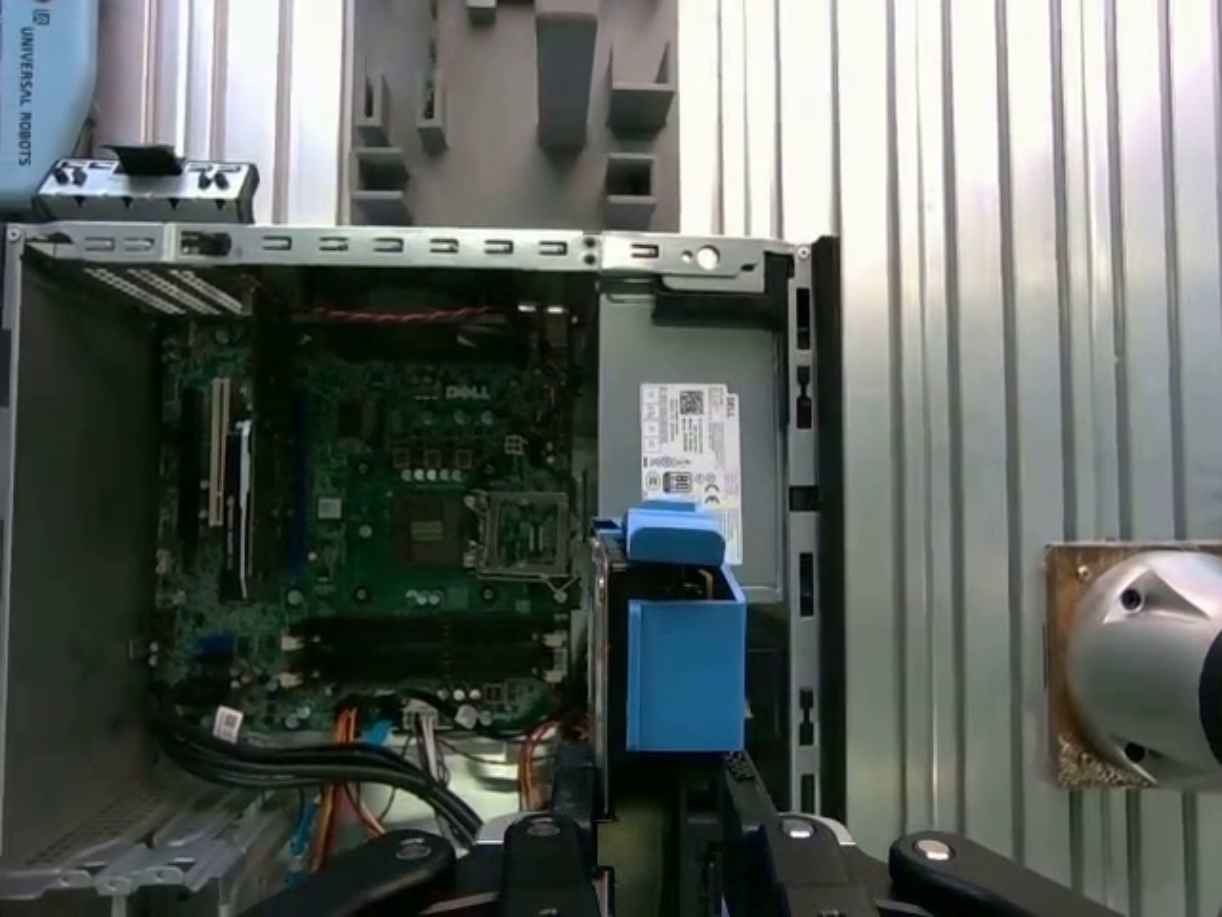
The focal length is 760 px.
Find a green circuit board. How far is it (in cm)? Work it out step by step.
Pixel: (384, 516)
Endpoints: (160, 521), (572, 537)
Size in the image = √((572 - 160)² + (537 - 521)²) = 412 px
Actual size ≈ 24.1 cm
Depth = focal length × actual size / size in the image = 760 × 24.1 / 412 = 44.5 cm
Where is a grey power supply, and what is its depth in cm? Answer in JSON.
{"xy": [690, 384], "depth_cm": 32.4}
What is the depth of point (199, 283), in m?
0.375
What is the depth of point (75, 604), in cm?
36.3
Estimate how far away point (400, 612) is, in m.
0.446
